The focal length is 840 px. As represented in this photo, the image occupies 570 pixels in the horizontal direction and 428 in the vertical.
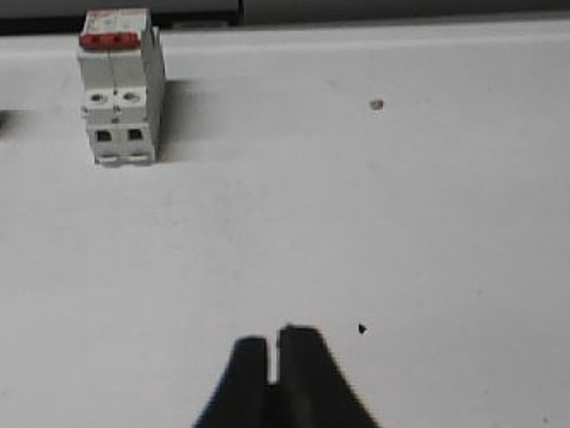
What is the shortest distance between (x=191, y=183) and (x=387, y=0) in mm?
199

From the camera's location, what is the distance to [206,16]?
56.8 centimetres

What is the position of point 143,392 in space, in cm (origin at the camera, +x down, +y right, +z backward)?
(7.8, -6.2, -37.4)

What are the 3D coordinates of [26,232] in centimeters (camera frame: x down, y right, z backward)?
(1.0, -13.6, -44.4)

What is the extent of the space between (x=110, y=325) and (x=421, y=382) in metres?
0.145

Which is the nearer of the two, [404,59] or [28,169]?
[28,169]

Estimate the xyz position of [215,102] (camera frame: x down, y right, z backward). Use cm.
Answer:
(-6.9, -4.3, -51.7)

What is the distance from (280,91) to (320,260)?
14.1 centimetres

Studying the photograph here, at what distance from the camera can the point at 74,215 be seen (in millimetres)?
452

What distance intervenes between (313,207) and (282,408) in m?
0.358

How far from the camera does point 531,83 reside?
519 mm

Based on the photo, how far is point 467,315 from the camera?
0.396 metres

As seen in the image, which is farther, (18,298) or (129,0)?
(129,0)

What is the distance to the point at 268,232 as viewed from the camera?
0.438m

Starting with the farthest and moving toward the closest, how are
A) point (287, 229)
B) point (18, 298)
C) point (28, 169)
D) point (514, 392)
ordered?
point (28, 169) > point (287, 229) > point (18, 298) > point (514, 392)

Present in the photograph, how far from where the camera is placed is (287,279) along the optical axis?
1.364 ft

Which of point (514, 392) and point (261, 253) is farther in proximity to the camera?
point (261, 253)

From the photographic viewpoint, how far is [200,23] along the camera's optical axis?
1.877 feet

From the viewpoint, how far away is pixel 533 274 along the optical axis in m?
0.413

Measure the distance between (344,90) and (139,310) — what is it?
19.9 centimetres

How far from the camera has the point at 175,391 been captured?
37.4 centimetres

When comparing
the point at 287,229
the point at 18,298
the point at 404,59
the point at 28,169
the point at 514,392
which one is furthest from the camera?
the point at 404,59

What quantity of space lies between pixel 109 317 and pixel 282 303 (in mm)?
83
